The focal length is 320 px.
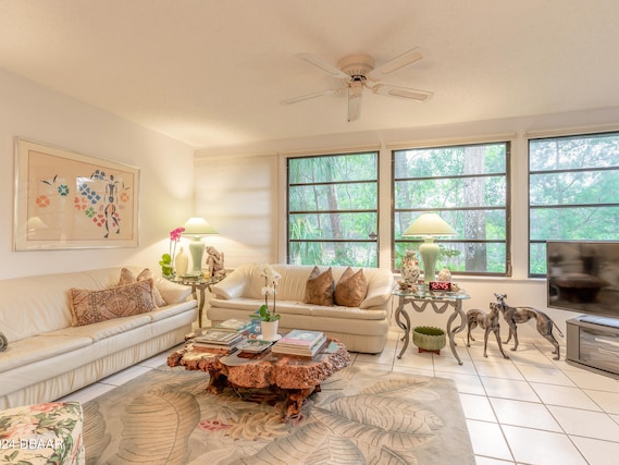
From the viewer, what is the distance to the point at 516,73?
8.71ft

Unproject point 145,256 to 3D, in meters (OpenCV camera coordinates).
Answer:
(-2.11, 0.31, 4.22)

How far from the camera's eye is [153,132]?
4.35 meters

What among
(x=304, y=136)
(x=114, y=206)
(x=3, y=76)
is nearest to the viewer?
(x=3, y=76)

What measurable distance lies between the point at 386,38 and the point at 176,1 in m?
1.36

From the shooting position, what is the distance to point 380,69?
88.7 inches

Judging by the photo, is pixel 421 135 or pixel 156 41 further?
pixel 421 135

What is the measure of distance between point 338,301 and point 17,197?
3.15 m

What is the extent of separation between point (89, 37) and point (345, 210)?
3167 millimetres

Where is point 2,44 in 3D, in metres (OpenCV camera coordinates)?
(-2.24, -1.38, 2.44)

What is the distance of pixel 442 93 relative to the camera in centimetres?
306

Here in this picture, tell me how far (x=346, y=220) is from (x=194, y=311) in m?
2.26

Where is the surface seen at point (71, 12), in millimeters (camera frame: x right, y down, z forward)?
(-1488, -1377, 2074)

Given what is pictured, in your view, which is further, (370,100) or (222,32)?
(370,100)

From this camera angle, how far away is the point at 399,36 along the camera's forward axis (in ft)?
7.20

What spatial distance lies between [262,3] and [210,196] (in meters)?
3.48

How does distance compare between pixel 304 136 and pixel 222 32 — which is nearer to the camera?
pixel 222 32

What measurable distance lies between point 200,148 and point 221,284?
2.40 meters

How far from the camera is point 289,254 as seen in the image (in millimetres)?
4753

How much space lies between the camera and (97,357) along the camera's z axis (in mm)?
2582

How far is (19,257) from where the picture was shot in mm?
2973

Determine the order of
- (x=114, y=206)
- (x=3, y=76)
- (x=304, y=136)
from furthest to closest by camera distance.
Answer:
(x=304, y=136) → (x=114, y=206) → (x=3, y=76)

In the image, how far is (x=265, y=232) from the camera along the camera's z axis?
4762 millimetres
